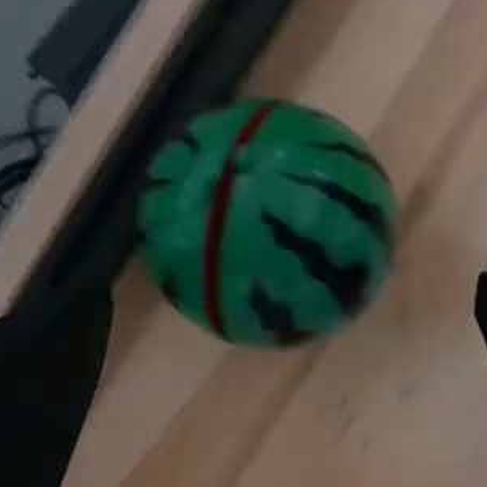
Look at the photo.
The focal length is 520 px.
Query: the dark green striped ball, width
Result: 5.6 cm
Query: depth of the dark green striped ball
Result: 10.1 cm
